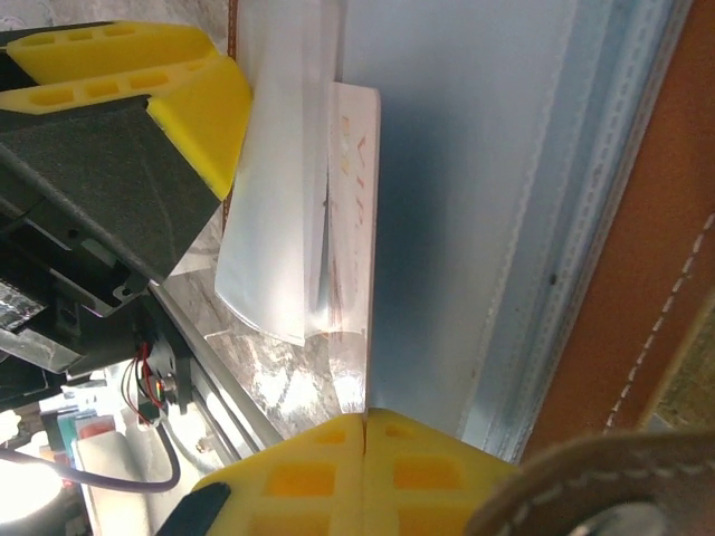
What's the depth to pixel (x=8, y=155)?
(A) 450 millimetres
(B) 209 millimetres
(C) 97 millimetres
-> C
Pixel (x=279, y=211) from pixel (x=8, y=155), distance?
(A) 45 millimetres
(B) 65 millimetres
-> B
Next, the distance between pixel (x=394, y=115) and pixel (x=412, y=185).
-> 18 millimetres
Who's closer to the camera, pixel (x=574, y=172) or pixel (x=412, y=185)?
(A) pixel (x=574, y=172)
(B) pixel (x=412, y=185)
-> A
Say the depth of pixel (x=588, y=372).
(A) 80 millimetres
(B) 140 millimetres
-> A
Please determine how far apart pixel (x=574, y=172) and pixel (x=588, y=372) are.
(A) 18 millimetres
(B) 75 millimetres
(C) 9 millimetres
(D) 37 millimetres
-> D
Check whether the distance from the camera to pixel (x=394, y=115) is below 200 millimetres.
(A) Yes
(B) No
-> A
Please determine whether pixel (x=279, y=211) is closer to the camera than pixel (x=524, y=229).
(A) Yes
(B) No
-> B
